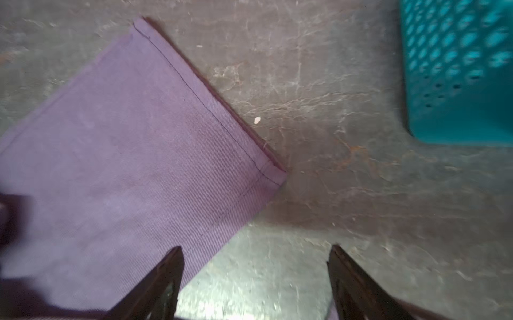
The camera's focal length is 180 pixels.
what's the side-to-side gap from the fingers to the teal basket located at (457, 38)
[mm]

Probably 130 mm right.

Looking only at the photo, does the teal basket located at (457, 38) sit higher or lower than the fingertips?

In the photo, the teal basket located at (457, 38) appears higher than the fingertips.

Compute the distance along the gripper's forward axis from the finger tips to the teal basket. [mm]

73 mm.

